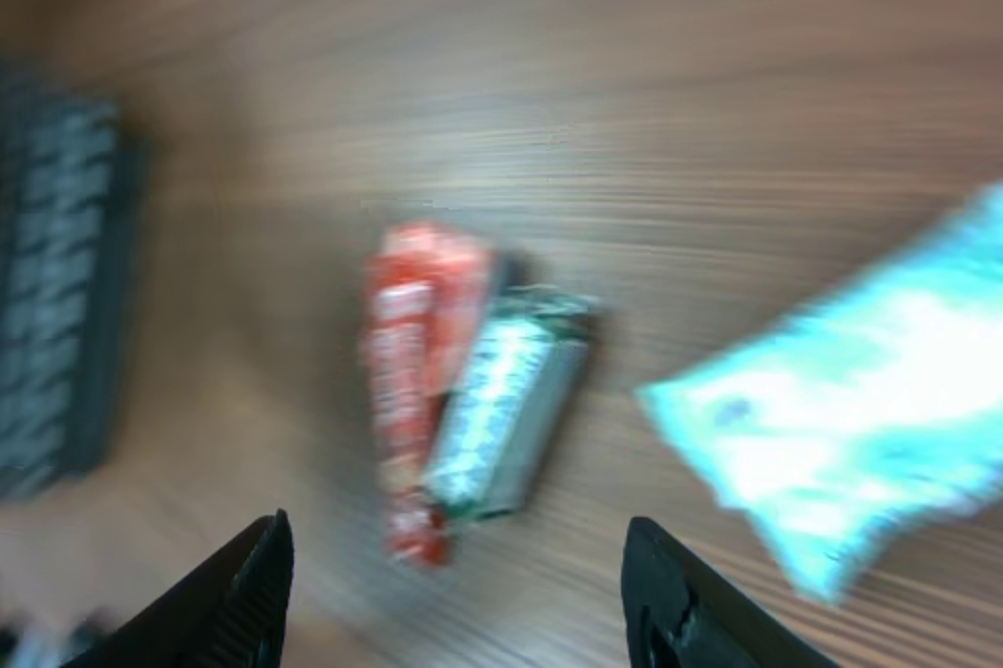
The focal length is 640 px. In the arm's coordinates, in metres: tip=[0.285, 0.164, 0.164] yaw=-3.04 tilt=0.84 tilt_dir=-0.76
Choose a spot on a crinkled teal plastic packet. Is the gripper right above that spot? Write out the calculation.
Crinkled teal plastic packet: pixel (894, 424)
Where the gripper would land: (714, 482)
Offset right in the image ≈ 0.051 m
Offset up in the image ≈ 0.018 m
Image right, in the arm's axes = (cos(yaw), sin(yaw)) = (cos(-3.04), sin(-3.04)) = (-0.995, -0.101)
Image up, in the arm's axes = (-sin(yaw), cos(yaw)) = (0.101, -0.995)
Move = offset right × image right + offset up × image up = 0.051 × (-0.995, -0.101) + 0.018 × (0.101, -0.995) = (-0.049, -0.023) m
New position = tip + move = (0.285, 0.164) + (-0.049, -0.023) = (0.236, 0.141) m
Distance to move = √((-0.049)² + (-0.023)²) = 0.054 m
Lined up (within 0.02 m)? 0.054 ≥ 0.02, so no
